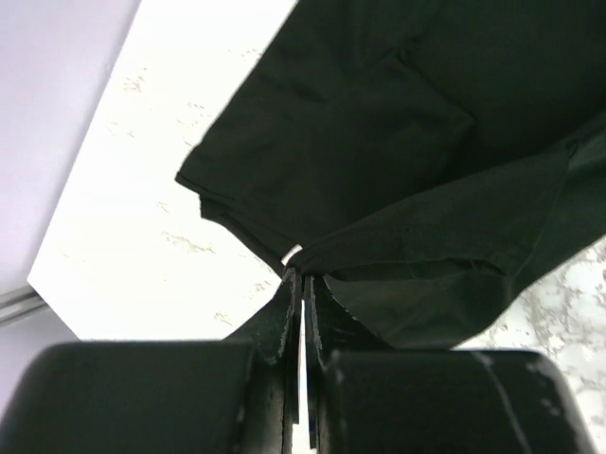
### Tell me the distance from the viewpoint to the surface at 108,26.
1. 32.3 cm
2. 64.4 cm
1

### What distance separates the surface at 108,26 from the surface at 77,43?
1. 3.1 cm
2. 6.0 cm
1

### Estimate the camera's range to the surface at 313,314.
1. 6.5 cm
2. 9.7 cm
2

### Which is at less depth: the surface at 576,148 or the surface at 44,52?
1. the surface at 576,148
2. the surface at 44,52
1

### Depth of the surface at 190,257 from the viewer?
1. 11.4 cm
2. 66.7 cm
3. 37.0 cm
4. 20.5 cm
3

